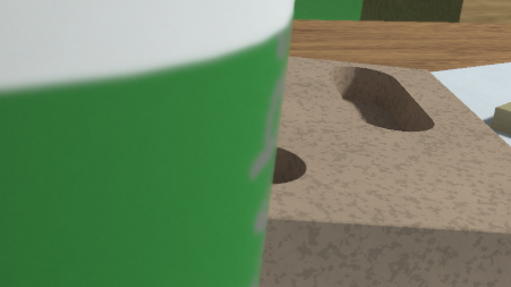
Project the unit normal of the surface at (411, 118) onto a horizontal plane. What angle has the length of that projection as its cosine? 0°
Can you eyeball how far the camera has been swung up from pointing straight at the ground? 69°
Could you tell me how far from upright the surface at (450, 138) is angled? 90°
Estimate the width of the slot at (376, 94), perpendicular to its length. 3cm
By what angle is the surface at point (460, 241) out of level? 90°
